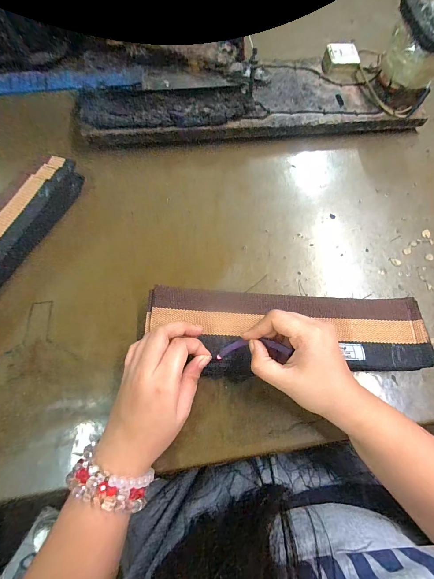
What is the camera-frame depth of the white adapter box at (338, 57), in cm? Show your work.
Opposite edges: (321, 61), (360, 61)
Physical size parallel to the image plane ≈ 6.2 cm
Apparent size = 360 - 321 = 39 px
Focal length ≈ 280 px
Depth = focal length · physical size / apparent size = 280 · 6.2 / 39 = 44.5 cm
